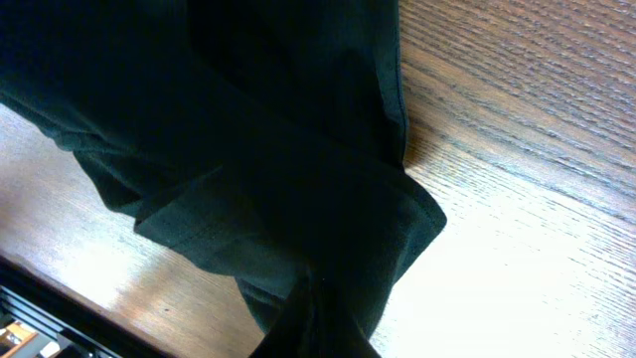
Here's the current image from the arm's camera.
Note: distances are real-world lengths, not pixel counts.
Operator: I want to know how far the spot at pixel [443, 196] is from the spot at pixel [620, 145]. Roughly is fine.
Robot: 7 cm
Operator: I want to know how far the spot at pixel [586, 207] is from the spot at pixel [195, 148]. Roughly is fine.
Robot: 19 cm
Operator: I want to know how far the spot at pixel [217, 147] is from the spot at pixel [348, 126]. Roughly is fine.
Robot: 7 cm
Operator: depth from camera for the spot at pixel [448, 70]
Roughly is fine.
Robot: 13 cm
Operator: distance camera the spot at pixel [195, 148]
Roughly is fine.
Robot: 17 cm
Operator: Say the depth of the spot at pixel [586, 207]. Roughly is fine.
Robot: 14 cm
